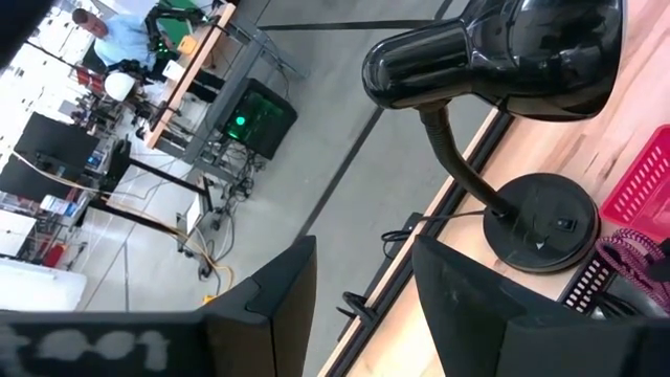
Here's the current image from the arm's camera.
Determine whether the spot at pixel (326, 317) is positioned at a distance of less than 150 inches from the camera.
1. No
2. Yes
2
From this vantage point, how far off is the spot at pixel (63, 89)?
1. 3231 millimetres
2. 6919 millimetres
1
